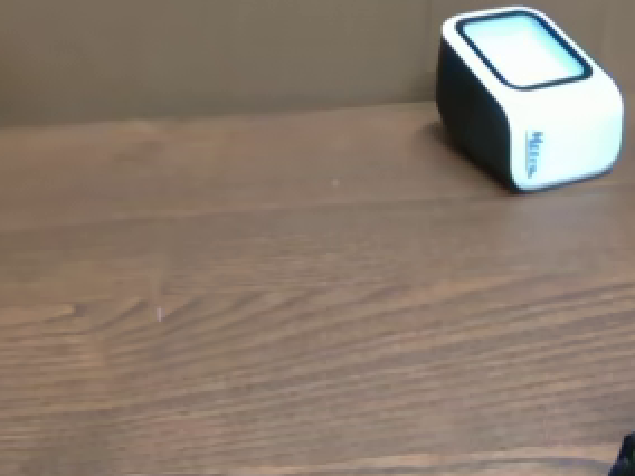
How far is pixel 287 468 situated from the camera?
30.3cm

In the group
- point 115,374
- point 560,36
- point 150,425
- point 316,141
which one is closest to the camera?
point 150,425

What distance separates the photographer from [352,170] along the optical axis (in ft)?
1.727

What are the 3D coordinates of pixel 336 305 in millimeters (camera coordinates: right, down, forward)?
(9, 36, 394)

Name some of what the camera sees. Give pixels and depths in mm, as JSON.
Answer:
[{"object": "scanner", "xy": [533, 94], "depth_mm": 477}]

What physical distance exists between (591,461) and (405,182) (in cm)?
24.5

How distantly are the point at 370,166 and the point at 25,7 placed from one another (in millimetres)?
312

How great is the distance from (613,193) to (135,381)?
0.333 metres

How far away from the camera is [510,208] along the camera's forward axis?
0.478 m

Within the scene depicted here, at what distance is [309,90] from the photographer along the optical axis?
0.627 m

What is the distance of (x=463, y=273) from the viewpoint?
1.371ft

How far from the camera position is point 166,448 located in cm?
31.1

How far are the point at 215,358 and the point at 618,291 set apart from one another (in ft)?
0.714

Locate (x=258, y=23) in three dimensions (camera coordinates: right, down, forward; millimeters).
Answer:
(-50, -178, 592)

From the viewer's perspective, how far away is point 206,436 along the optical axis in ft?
1.038

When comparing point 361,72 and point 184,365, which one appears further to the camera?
point 361,72

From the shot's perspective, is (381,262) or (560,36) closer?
(381,262)

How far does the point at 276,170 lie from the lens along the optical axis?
20.80 inches
